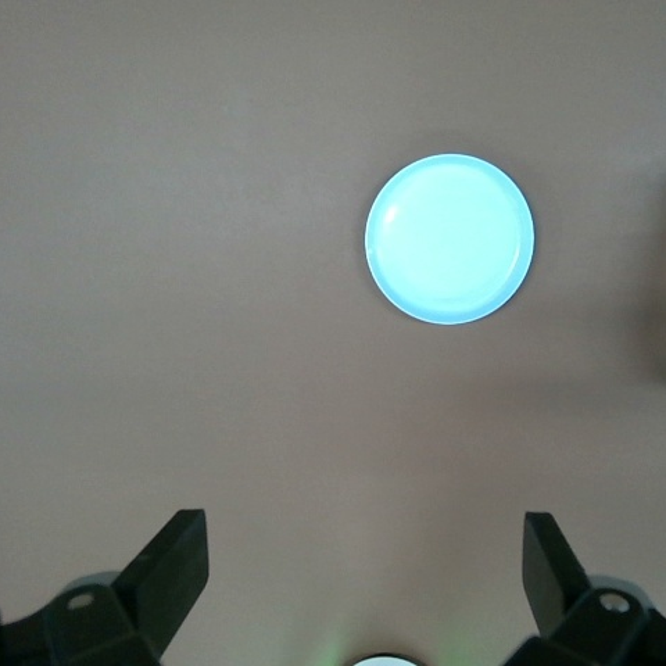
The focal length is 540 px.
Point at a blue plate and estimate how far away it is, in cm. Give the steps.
Location: (451, 221)
Endpoints: (449, 154), (449, 323)
Size in the image = 323 − 154 = 169 px
Physical size ≈ 18.5 cm
Depth = focal length × physical size ÷ size in the image = 540 × 18.5 ÷ 169 = 59.1 cm
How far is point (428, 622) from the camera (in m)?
0.701
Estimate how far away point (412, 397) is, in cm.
64.7
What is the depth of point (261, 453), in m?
0.671
